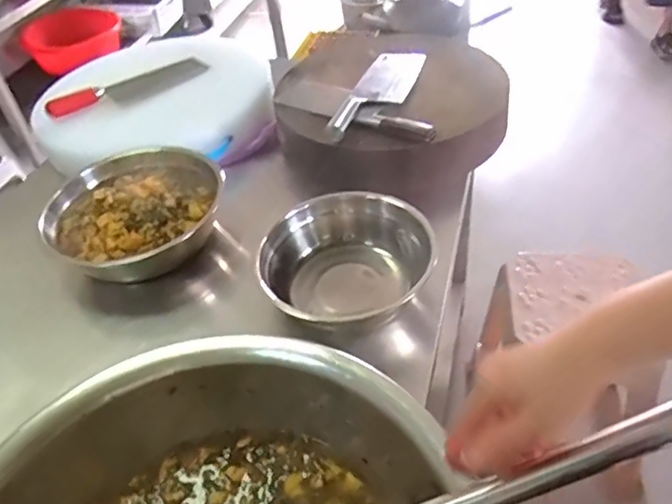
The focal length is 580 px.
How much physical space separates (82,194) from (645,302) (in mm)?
792

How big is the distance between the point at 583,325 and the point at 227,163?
0.767 meters

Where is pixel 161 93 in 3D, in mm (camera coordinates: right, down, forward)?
(-344, -313, 1135)

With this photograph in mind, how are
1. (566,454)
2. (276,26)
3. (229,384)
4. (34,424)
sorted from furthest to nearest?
(276,26)
(229,384)
(34,424)
(566,454)

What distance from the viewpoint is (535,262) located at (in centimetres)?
121.6

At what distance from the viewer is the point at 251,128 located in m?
1.044

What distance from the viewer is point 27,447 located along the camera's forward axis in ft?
1.643

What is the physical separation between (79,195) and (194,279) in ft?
0.711

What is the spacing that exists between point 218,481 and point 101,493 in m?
0.133

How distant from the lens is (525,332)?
1095 millimetres

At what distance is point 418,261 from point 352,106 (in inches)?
11.35

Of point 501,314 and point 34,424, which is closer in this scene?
point 34,424

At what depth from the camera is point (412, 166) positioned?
1000 millimetres

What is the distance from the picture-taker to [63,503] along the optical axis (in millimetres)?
561

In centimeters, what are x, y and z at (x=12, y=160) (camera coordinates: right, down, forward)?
(-126.2, -35.5, 224.2)

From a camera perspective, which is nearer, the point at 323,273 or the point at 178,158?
the point at 323,273

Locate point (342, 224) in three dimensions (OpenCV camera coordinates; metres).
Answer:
(0.009, -0.038, 0.778)

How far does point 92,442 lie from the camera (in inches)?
23.21

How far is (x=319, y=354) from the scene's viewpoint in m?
0.530

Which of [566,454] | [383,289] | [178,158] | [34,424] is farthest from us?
[178,158]

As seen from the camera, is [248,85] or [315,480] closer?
[315,480]

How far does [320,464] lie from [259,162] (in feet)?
2.077

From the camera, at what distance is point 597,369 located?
1.277 feet
